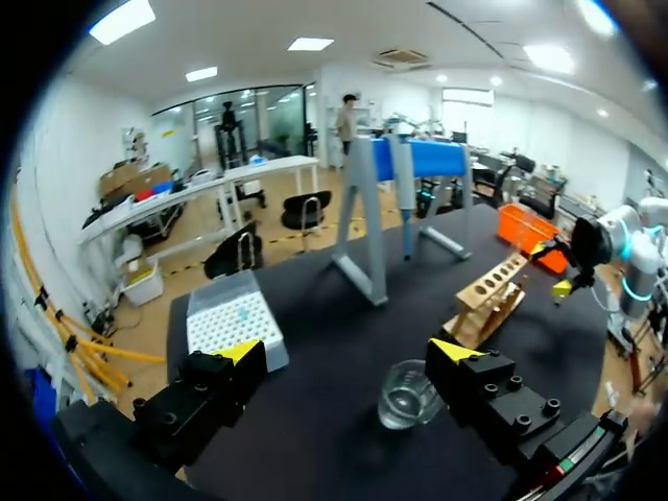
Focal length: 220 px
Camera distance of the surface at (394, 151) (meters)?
0.296m
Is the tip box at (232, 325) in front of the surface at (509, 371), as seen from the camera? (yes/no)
no
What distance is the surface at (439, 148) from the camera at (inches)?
14.1in
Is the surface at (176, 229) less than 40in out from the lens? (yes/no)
no
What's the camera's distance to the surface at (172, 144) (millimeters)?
3605mm
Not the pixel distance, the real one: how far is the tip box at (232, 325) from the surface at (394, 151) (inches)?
13.3in
